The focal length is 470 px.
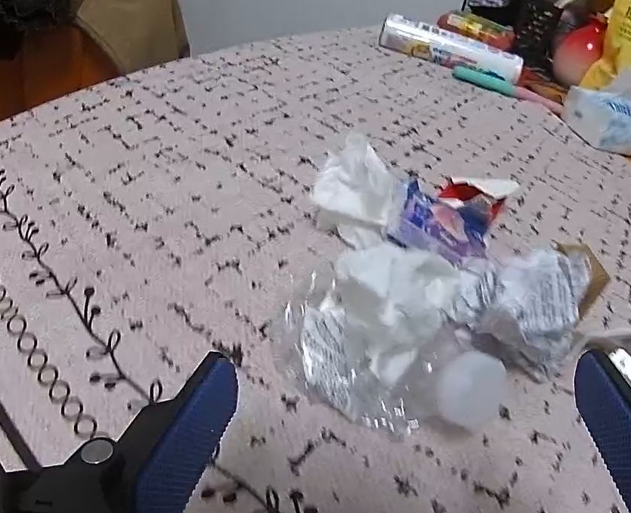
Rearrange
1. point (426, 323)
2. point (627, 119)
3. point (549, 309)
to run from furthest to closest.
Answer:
point (627, 119) → point (549, 309) → point (426, 323)

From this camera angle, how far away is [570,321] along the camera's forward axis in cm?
20.5

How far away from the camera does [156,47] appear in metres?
0.574

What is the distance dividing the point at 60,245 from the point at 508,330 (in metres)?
0.248

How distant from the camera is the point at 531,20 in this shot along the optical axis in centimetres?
73.9

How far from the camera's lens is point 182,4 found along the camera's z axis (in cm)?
162.1

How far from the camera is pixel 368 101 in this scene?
0.450 meters

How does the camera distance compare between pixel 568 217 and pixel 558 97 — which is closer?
pixel 568 217

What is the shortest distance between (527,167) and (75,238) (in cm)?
39.2

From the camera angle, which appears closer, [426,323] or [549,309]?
[426,323]

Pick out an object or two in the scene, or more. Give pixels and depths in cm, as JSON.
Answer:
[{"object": "pink patterned tablecloth", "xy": [115, 215], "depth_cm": 26.9}, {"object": "wrap roll", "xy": [449, 48], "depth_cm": 56.1}, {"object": "white cap", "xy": [468, 391], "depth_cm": 16.9}]

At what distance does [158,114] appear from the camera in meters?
0.364

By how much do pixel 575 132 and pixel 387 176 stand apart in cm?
40.0

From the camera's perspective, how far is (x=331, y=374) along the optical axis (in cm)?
19.4

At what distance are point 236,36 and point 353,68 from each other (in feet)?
3.866

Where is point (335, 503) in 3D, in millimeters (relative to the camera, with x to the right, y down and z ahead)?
(4, 100, 170)

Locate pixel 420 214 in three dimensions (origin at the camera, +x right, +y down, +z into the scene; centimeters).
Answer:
(5.9, -2.4, 25.5)

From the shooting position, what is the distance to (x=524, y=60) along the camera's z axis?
753 millimetres
